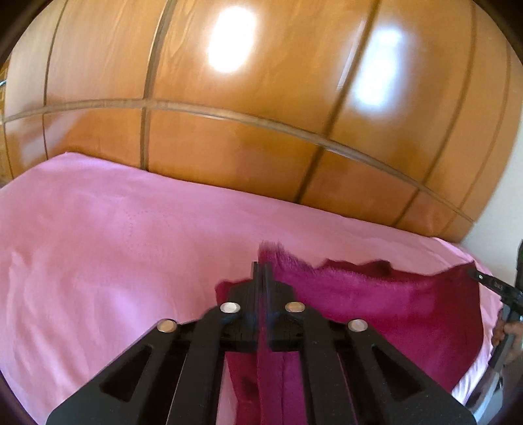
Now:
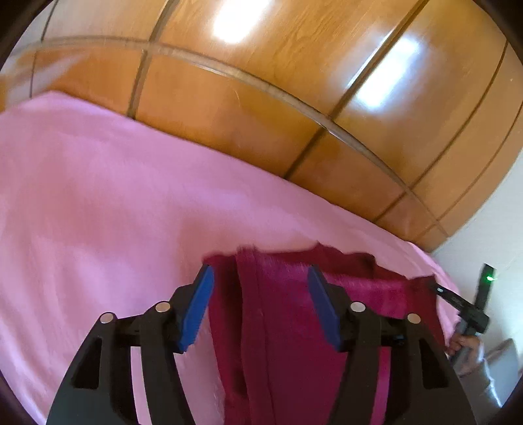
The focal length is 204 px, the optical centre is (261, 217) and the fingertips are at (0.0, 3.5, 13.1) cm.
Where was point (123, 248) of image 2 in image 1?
[150, 283]
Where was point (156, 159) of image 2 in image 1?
[171, 205]
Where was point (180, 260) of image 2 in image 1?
[198, 290]
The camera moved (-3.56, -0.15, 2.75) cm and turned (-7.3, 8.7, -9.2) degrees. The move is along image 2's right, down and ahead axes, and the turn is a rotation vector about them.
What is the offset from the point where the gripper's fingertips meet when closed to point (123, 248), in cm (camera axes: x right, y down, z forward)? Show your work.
In image 1: (150, 283)
Lens distortion: too large to triangulate
Depth by eye ~ 15.5 cm
Right of the camera ~ -12.7 cm
Down from the camera ~ 2.9 cm
From the fingertips = (right, down, depth) - fingertips = (-12.7, 2.9, 15.5) - (0.0, 3.5, 13.1) = (-12.7, -0.6, 2.4) cm
Between the fingers? no
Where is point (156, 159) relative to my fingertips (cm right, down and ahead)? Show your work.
In image 1: (171, 205)
Lens distortion: too large to triangulate
Depth by eye ~ 26.4 cm
Right of the camera ~ -15.4 cm
Down from the camera ~ -8.7 cm
From the fingertips = (right, down, depth) - fingertips = (-15.4, -8.7, 26.4) - (0.0, 3.5, 13.1) = (-15.4, -12.2, 13.3) cm
Between the fingers? no
